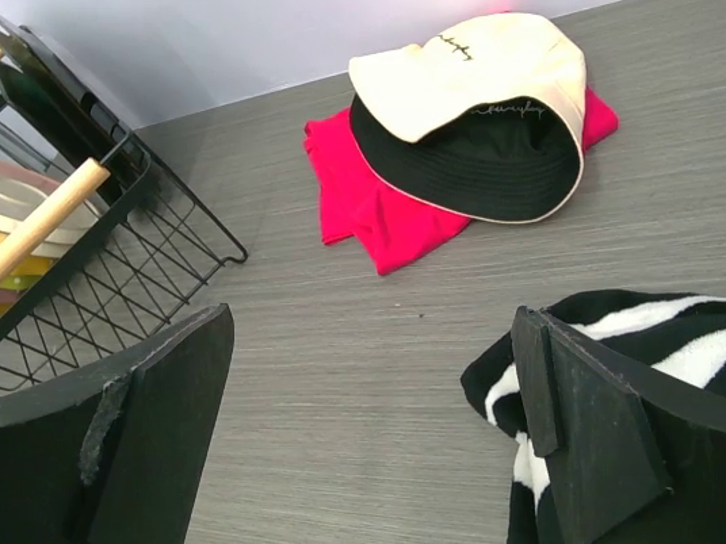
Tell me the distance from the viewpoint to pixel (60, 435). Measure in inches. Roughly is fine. 3 in.
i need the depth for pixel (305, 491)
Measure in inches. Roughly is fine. 16 in.
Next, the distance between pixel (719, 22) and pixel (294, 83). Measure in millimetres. 474 mm.
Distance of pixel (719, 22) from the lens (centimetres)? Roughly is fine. 45 cm.
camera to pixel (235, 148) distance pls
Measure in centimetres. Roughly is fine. 68 cm.
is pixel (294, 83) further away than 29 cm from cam Yes.
